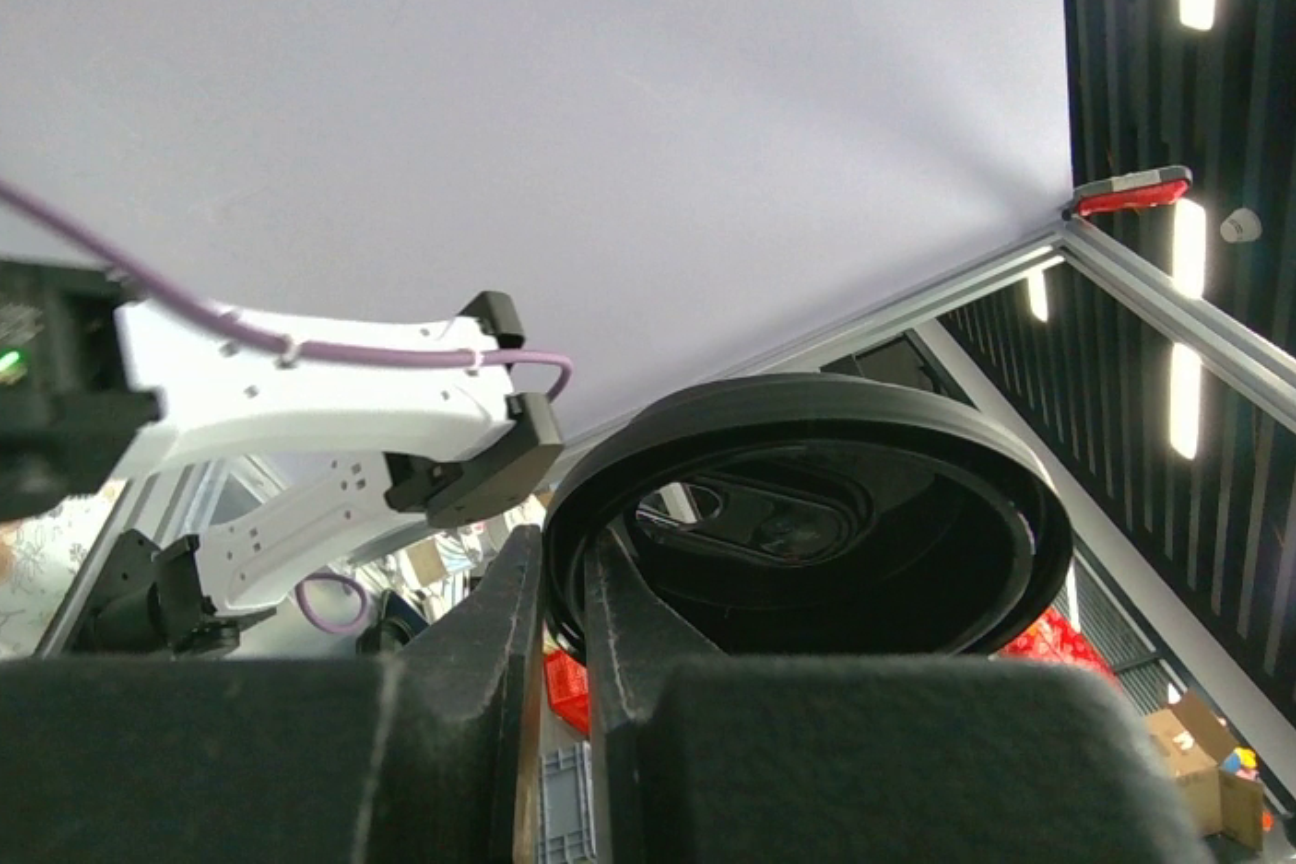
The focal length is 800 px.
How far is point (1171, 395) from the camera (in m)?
3.279
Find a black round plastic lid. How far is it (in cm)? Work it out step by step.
Location: (834, 513)
Endpoints: (547, 517), (1062, 511)
Span in pixels = √((1062 - 547)² + (517 - 511)²) = 515 px
Actual span ≈ 8.1 cm
Depth = focal length × actual span / span in pixels = 800 × 8.1 / 515 = 12.6 cm
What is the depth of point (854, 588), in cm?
15.6
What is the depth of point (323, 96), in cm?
70.2
